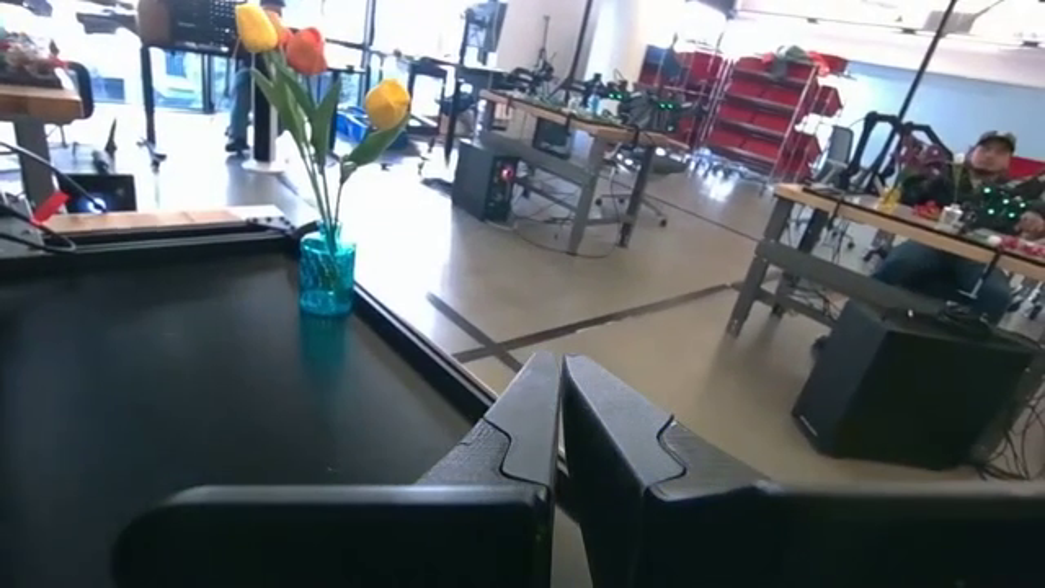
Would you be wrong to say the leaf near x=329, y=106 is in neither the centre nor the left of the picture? Yes
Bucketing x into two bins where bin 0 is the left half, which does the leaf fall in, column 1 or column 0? Column 0
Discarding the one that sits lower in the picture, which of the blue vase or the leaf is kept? The leaf
